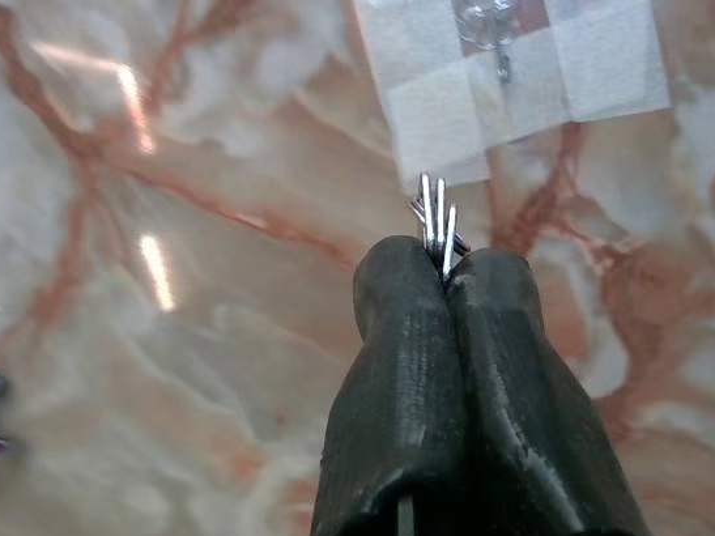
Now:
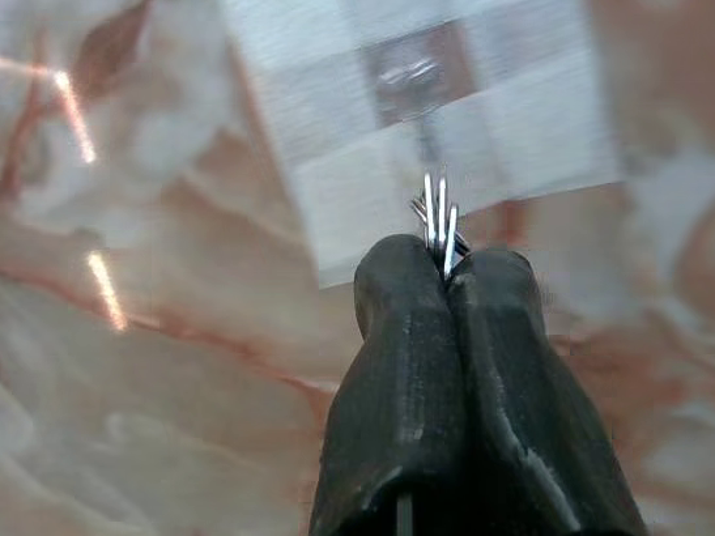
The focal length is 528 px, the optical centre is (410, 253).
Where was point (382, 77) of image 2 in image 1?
[468, 13]
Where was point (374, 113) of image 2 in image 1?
[458, 43]
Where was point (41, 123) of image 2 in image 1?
[185, 48]
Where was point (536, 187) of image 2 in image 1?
[593, 112]
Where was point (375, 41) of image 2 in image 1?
out of view
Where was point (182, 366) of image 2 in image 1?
[280, 263]
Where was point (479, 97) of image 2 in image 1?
[547, 32]
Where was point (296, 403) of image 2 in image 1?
hidden
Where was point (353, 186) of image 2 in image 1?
[437, 107]
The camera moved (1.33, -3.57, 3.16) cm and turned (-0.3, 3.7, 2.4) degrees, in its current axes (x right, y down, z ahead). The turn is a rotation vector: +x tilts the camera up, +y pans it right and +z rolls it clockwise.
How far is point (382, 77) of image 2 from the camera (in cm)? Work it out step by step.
Match in image 1: (468, 13)
Lens distortion: small
Corrected for the turn = (468, 13) rotated by (0.3, -3.7, -2.4) degrees = (424, 9)
Disparity in y = 9 − 77 = -68 px
Pixels from centre = 9 − 253 = -244 px
Depth = (focal length × move down − pixels from centre × move ahead) ÷ disparity = (528 × (-3.57) − (-244) × 3.16) ÷ (-68) = (-1884.96 − (-771.04)) ÷ (-68) = -1113.92 ÷ (-68) = 16.4 cm
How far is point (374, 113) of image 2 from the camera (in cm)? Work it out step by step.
Match in image 1: (458, 43)
Lens distortion: small
Corrected for the turn = (458, 43) rotated by (0.3, -3.7, -2.4) degrees = (415, 39)
Disparity in y = 39 − 113 = -74 px
Pixels from centre = 39 − 253 = -214 px
Depth = (focal length × move down − pixels from centre × move ahead) ÷ disparity = (528 × (-3.57) − (-214) × 3.16) ÷ (-74) = (-1884.96 − (-676.24)) ÷ (-74) = -1208.72 ÷ (-74) = 16.3 cm
